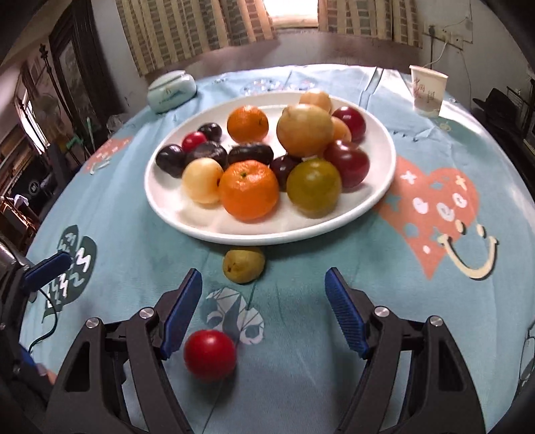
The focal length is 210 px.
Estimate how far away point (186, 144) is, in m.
0.21
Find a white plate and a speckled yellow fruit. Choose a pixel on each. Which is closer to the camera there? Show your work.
White plate: pixel (214, 225), depth ≈ 16.0 cm
Speckled yellow fruit: pixel (244, 264), depth ≈ 12.4 cm
Compare the depths: 12.4 < 16.0
Closer: speckled yellow fruit
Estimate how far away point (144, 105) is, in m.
1.15
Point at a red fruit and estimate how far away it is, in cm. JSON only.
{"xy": [209, 350], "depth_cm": 9.1}
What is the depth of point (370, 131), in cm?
18.9
